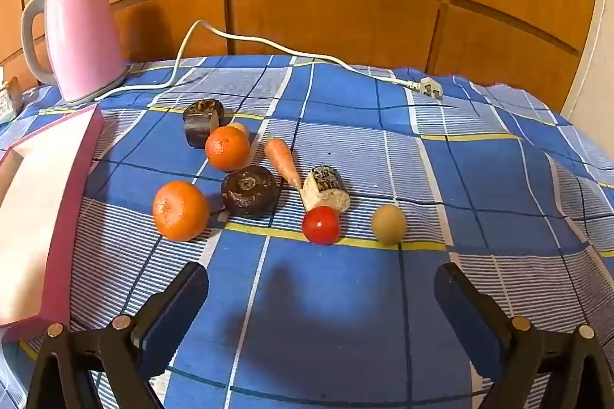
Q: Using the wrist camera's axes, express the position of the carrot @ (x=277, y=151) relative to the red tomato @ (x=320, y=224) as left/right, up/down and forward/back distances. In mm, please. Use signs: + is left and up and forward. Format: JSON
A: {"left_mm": 37, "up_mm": 54, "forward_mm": 63}
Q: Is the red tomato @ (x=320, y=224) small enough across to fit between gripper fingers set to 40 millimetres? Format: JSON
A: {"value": true}
